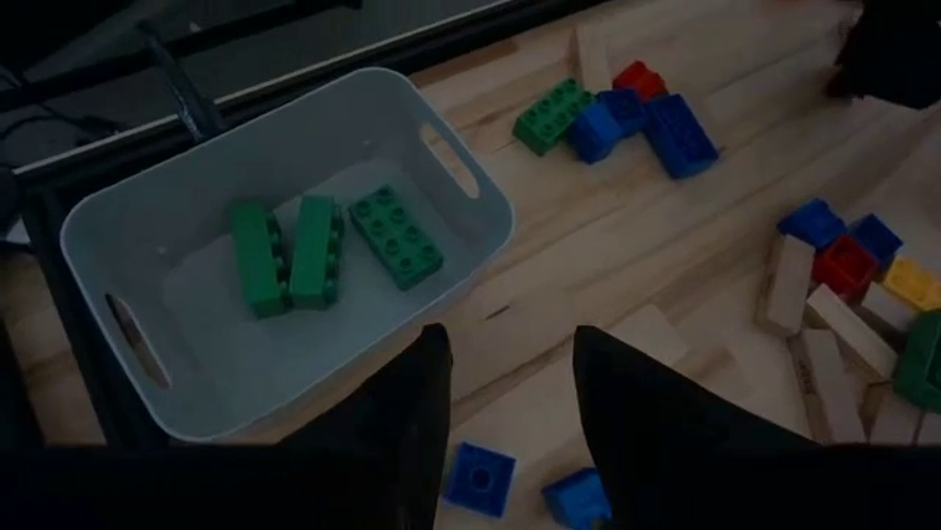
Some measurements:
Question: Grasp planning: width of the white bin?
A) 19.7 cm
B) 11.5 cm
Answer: A

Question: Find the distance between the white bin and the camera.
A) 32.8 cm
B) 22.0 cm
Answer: A

